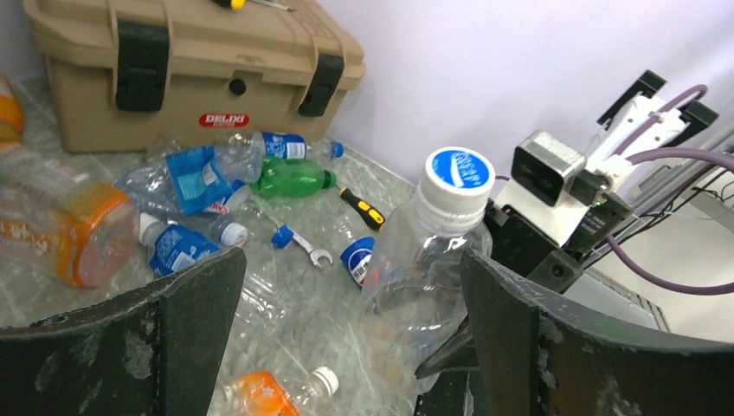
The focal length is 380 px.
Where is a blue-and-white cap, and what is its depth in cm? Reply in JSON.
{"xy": [454, 186], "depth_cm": 14.5}
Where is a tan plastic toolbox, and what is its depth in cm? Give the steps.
Pixel: (195, 68)
Edge pixels: (48, 75), (362, 75)
Size in the image = 362 − 48 = 314 px
Real size ≈ 41.4 cm
Depth = focal length × real size / size in the image = 380 × 41.4 / 314 = 50.1 cm
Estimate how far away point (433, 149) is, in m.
0.819
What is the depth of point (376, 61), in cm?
75.3
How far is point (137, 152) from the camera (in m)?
0.537
